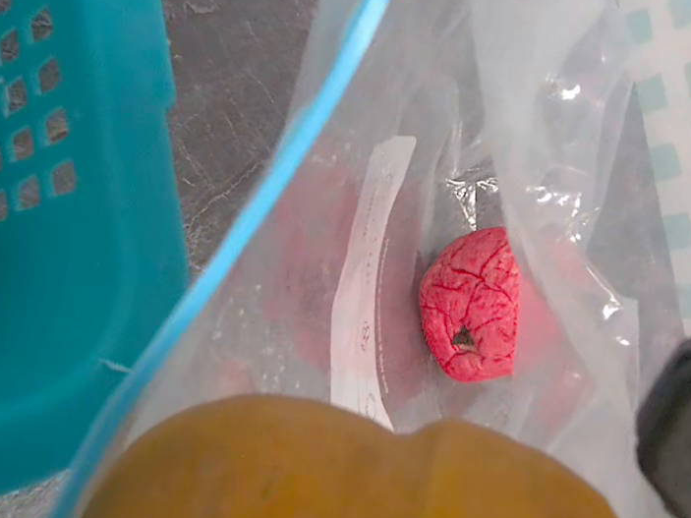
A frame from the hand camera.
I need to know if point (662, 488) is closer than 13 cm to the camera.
Yes
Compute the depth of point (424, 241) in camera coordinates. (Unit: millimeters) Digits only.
341
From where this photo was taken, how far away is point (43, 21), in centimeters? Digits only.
15.0
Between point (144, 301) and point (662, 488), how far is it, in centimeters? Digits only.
9.7
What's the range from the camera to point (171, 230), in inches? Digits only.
5.5
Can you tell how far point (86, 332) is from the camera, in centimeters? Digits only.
13.4
